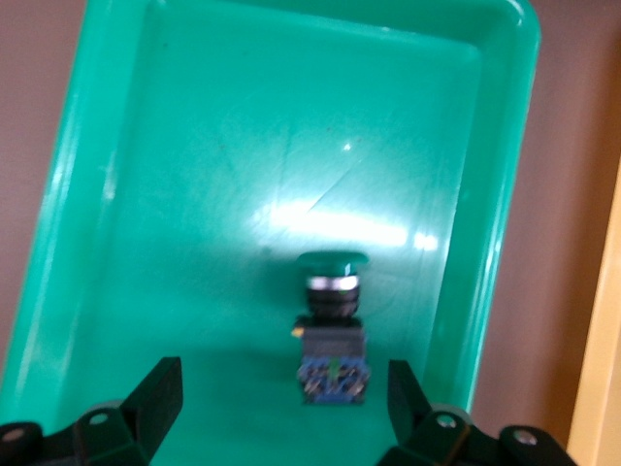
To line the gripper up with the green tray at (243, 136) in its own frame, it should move 3cm to the left and 11cm up.
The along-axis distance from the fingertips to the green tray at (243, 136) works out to 8cm.
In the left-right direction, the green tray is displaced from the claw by 3cm to the left.
